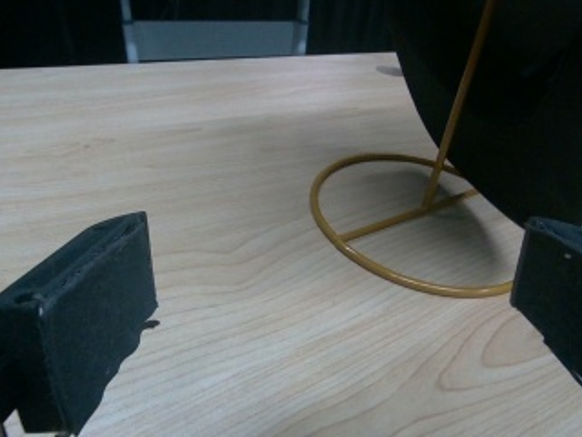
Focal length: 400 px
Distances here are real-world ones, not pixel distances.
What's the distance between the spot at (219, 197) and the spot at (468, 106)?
169 mm.
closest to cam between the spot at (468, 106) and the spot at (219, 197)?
The spot at (468, 106).
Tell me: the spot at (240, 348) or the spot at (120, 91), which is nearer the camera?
The spot at (240, 348).
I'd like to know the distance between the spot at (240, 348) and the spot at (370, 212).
138 mm.
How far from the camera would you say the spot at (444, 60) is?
240 mm.
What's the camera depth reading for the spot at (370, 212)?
275 mm.
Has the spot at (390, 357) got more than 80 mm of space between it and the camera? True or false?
True.
